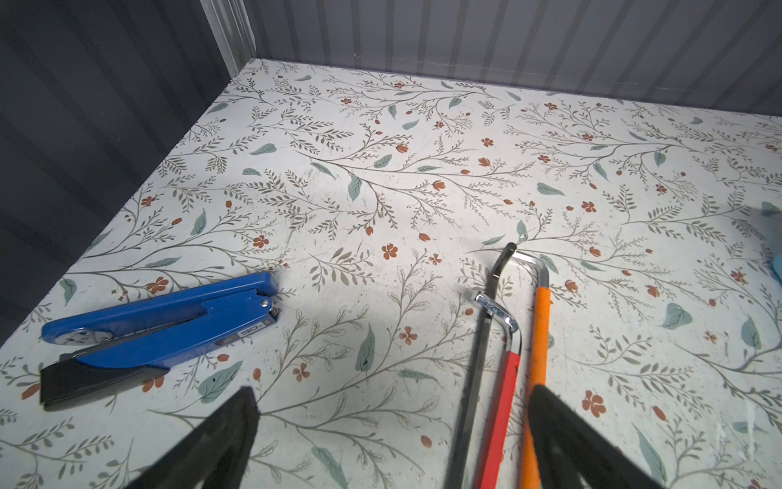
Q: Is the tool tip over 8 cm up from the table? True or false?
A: true
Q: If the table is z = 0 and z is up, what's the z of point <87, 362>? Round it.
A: 3 cm
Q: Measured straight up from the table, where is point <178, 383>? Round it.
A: 0 cm
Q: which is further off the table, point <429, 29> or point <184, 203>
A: point <429, 29>
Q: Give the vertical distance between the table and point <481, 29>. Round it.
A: 5 cm
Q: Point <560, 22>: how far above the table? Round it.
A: 7 cm
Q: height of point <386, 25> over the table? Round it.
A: 5 cm
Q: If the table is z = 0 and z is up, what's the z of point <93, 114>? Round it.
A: 5 cm
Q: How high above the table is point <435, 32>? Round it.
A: 4 cm
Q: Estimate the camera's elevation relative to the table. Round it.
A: 23 cm
